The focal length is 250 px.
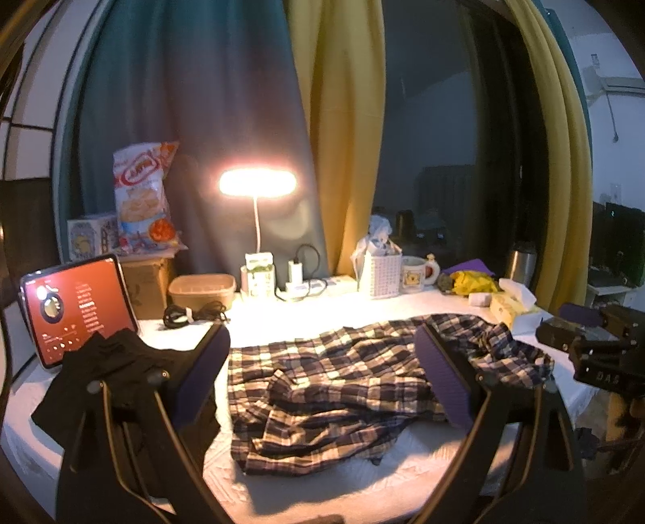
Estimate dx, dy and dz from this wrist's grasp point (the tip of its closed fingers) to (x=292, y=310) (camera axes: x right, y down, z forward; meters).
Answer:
(-0.067, 0.082, 0.437)

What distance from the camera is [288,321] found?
52.4 cm

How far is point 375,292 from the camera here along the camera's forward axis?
627mm

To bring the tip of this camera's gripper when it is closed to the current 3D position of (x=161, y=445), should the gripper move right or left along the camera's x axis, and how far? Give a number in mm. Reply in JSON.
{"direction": "left", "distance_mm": 43}

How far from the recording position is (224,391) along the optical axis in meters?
0.307

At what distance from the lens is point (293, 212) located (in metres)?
0.592

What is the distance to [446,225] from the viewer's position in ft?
3.805

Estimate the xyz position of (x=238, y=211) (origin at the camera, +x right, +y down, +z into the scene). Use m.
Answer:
(-0.203, -0.123, 0.581)

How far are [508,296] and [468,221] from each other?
0.848m

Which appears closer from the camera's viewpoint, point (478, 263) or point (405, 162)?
point (478, 263)

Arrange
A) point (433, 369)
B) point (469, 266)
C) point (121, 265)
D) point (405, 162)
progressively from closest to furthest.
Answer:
point (433, 369) → point (121, 265) → point (469, 266) → point (405, 162)

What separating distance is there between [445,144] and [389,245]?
0.831m

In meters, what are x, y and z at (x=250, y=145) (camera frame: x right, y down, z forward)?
(-0.166, -0.273, 0.526)

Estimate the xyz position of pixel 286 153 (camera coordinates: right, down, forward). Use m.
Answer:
(-0.078, -0.245, 0.526)

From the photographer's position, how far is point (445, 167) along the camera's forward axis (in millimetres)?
1088

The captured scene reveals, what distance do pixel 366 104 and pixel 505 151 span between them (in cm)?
87.8

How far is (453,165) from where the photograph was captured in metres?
1.090

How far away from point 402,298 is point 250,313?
1.278ft

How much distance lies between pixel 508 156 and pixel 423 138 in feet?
1.470

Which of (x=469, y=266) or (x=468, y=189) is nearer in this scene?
(x=469, y=266)

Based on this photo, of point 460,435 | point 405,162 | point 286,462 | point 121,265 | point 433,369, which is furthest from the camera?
point 405,162

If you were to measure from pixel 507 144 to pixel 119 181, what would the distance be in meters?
1.511

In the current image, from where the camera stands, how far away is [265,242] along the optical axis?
629 mm

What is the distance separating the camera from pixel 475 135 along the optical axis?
104.9 cm

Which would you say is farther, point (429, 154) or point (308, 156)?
point (429, 154)

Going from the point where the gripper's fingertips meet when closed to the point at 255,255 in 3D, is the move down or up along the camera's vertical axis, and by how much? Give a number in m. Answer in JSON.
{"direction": "up", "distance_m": 0.048}

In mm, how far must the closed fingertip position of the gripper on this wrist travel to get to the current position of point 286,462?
187
